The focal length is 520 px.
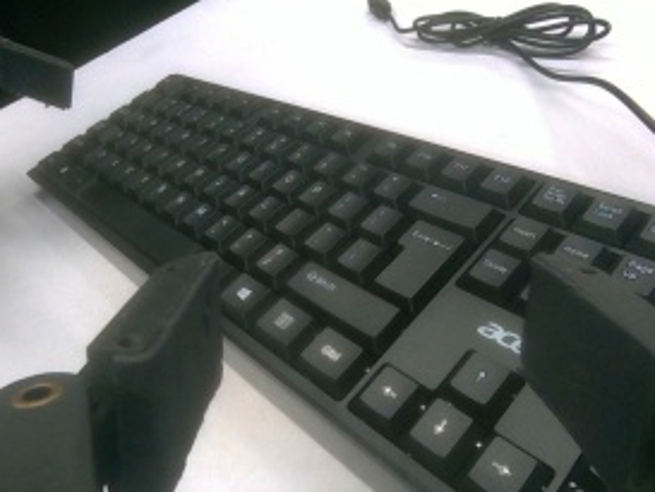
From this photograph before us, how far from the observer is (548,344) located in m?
0.090

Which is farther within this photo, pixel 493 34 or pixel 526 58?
pixel 493 34

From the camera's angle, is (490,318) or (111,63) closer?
(490,318)

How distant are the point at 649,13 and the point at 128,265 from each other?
33.9 cm

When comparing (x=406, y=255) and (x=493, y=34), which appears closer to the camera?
(x=406, y=255)

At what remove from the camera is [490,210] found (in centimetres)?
19.6

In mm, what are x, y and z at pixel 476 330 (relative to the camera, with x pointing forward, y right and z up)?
(166, 47, -27)

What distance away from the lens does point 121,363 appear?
0.214 ft

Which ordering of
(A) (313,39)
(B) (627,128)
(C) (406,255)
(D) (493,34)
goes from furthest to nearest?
(A) (313,39)
(D) (493,34)
(B) (627,128)
(C) (406,255)

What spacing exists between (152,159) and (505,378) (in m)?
0.227

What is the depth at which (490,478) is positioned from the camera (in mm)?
132

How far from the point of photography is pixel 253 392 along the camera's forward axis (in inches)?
7.56

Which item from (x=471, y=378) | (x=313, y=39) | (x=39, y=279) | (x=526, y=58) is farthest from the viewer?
(x=313, y=39)

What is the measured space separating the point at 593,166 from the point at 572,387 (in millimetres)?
179

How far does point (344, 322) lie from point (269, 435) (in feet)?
0.151

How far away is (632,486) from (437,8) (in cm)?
40.1

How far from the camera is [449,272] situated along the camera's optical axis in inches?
7.33

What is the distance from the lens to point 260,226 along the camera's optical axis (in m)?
0.231

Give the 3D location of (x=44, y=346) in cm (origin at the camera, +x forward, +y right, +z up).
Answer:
(23.7, -12.9, -4.6)

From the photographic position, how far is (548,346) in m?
0.090

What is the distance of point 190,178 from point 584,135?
196mm

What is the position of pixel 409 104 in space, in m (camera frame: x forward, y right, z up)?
(0.312, 0.049, 0.084)

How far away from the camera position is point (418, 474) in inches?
5.51
